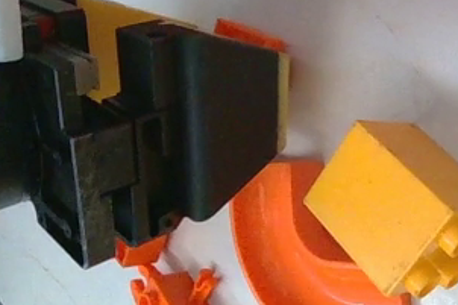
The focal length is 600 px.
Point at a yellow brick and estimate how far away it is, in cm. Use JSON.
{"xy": [399, 202], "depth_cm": 15.8}
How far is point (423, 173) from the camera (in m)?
0.160
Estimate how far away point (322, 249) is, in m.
0.197
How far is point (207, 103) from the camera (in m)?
0.170
